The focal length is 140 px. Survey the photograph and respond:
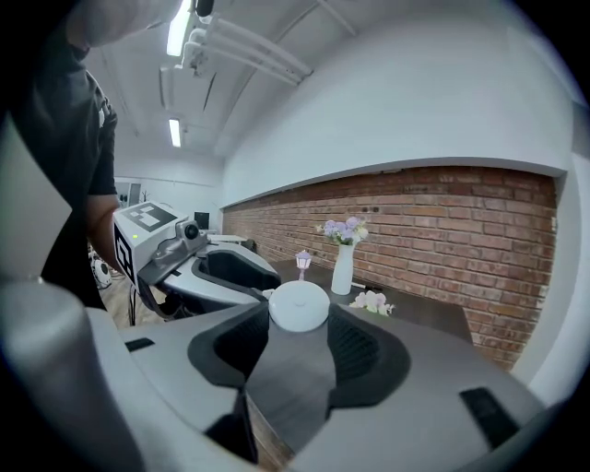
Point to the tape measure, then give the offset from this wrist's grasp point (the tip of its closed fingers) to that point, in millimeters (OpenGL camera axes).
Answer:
(299, 303), offset (8, -1, 1)

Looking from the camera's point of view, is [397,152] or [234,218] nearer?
[397,152]

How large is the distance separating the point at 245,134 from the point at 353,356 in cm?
347.7

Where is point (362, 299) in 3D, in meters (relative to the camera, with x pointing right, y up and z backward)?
(0.226, -0.219, -0.440)

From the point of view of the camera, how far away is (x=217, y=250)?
0.159m

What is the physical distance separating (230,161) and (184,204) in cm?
202.2

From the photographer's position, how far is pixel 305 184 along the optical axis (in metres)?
1.159

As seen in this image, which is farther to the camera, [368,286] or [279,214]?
[279,214]

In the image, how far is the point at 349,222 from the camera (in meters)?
0.571

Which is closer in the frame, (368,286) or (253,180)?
(368,286)

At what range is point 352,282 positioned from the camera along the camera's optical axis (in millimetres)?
725

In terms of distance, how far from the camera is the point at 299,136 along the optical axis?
112.2 centimetres

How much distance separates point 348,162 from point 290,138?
0.793 metres

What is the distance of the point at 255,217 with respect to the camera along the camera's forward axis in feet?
6.843

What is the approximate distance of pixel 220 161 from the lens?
398.4 centimetres

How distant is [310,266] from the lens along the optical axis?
1044mm

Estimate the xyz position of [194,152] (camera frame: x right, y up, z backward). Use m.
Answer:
(-3.352, 2.734, -3.493)

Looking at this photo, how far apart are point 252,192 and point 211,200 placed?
3.087 metres
